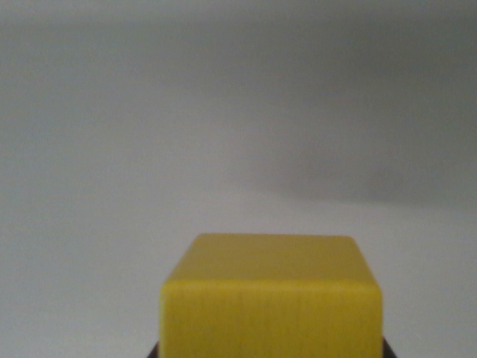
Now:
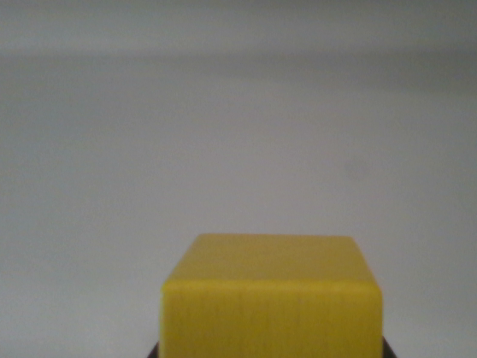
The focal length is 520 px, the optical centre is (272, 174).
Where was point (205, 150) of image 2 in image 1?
[167, 155]
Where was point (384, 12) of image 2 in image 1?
out of view
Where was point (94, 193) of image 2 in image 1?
[9, 215]
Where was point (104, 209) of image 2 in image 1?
[24, 238]
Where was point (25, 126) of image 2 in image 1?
out of view
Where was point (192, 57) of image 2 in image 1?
[147, 20]
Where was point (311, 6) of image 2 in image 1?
out of view
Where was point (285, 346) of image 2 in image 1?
moved
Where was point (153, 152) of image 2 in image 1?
[92, 157]
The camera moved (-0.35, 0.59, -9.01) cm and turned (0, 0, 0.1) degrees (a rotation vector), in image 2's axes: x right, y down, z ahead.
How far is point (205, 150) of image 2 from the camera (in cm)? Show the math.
In image 1: (167, 155)
Lens distortion: small
Corrected for the turn = (167, 155) rotated by (0, 0, -0.1) degrees = (167, 155)
Shift in x = 167 - 205 = -38 px
Pixels from centre = 167 - 272 = -105 px
Depth = (focal length × move right - pixels from centre × move ahead) / shift = (520 × (-0.35) - (-105) × (-9.01)) / (-38) = (-182 - 946.05) / (-38) = -1128.05 / (-38) = 29.7 cm
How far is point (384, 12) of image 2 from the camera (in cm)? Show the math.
In image 1: out of view, so can't triangulate
Depth ≈ 28.5 cm
